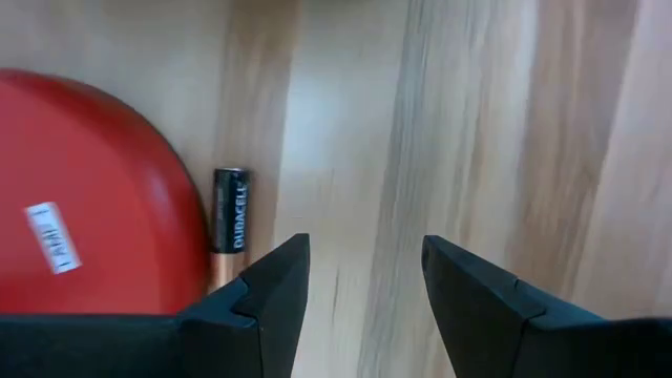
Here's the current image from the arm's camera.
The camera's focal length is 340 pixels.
Looking at the image, is the battery at (232, 177) situated on the gripper's left or right? Return JSON.
=> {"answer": "left"}
How far back from the lens is the battery at (232, 177)? I need it in m. Return JSON.
=> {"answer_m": 0.145}
